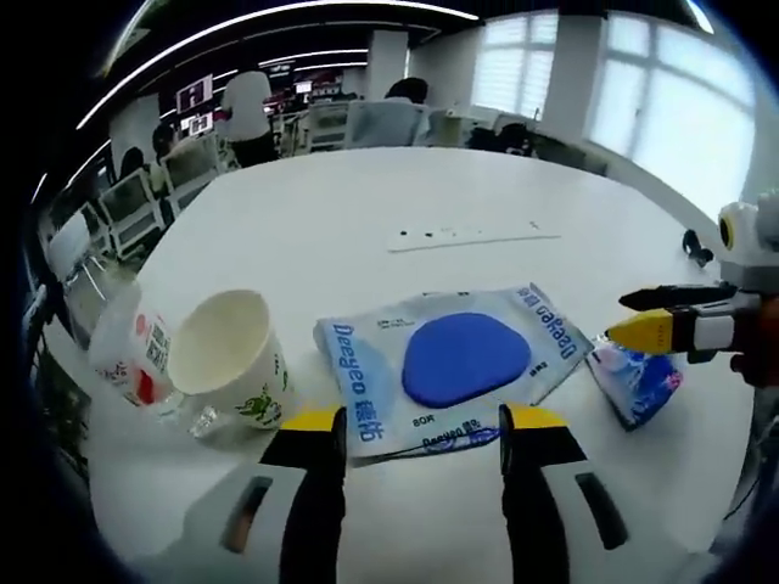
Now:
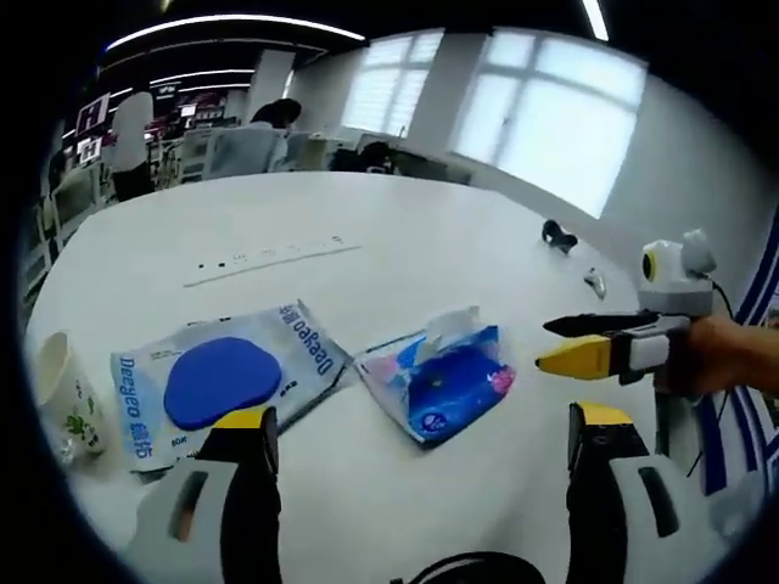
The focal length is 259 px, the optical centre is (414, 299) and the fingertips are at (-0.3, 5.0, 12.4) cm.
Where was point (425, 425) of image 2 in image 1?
[634, 411]
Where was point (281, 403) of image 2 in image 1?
[533, 383]
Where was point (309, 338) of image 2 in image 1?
[553, 323]
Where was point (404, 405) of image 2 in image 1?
[631, 394]
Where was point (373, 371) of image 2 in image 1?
[601, 359]
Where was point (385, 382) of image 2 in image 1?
[609, 370]
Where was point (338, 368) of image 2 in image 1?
[581, 354]
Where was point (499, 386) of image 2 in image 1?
[672, 386]
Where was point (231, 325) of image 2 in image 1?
[472, 301]
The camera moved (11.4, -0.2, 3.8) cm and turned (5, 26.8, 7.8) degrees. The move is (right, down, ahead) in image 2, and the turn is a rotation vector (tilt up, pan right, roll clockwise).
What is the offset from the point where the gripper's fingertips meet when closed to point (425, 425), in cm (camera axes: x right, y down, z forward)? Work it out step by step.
In image 1: (634, 411)
Lens distortion: too large to triangulate
Depth by eye ≈ 18.1 cm
Right of the camera ≈ 0.9 cm
Down from the camera ≈ 9.6 cm
From the fingertips = (right, down, depth) - fingertips = (0.9, 9.6, 18.1) - (-0.3, 5.0, 12.4) = (1.2, 4.6, 5.7) cm
Is that point where the fingertips would close? no
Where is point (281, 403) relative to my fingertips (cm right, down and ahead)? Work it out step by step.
In image 1: (533, 383)
Lens distortion: too large to triangulate
Depth by eye ≈ 16.6 cm
Right of the camera ≈ -10.0 cm
Down from the camera ≈ 7.8 cm
From the fingertips = (right, down, depth) - fingertips = (-10.0, 7.8, 16.6) - (-0.3, 5.0, 12.4) = (-9.7, 2.8, 4.2) cm
Is that point where the fingertips would close? no
